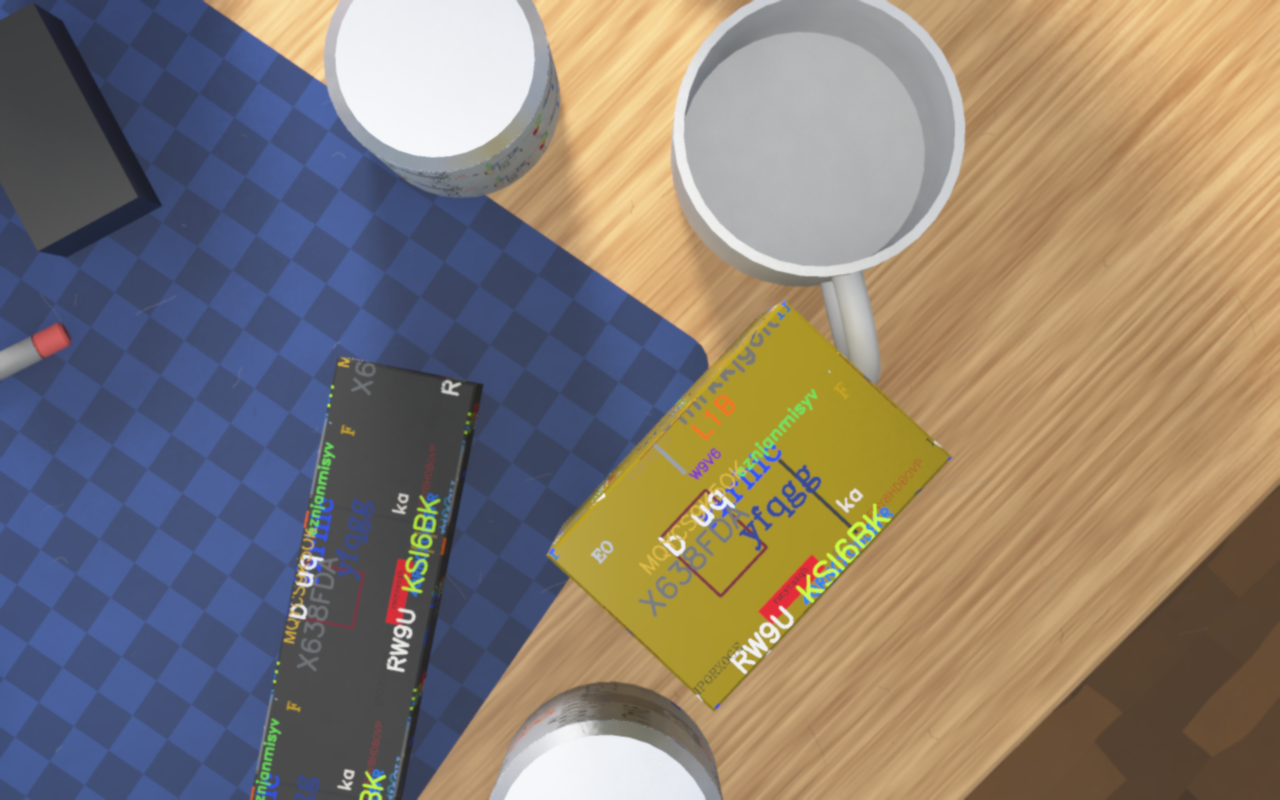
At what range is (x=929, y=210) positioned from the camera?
816 mm

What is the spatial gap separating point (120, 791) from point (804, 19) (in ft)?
1.131

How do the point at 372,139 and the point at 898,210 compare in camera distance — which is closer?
the point at 372,139

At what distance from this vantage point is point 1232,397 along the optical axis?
2.982ft

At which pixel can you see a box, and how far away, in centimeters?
(746, 503), 74.4 centimeters

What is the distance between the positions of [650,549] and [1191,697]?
996 millimetres

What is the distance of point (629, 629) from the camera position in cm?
74.5

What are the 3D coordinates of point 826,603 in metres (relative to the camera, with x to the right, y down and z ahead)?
(0.063, 0.069, 0.910)

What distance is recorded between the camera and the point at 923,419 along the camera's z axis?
2.982 ft

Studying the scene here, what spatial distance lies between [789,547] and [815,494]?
1.6 centimetres

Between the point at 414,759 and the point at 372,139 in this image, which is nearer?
the point at 372,139

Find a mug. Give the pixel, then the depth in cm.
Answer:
(817, 148), 90.4 cm

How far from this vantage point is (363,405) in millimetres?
868

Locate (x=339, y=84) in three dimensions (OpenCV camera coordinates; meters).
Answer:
(-0.088, -0.092, 0.786)

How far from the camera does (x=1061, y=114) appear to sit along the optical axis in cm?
90.8

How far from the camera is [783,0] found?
32.19 inches

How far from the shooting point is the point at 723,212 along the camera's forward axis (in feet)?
2.967

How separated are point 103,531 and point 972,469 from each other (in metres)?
0.294
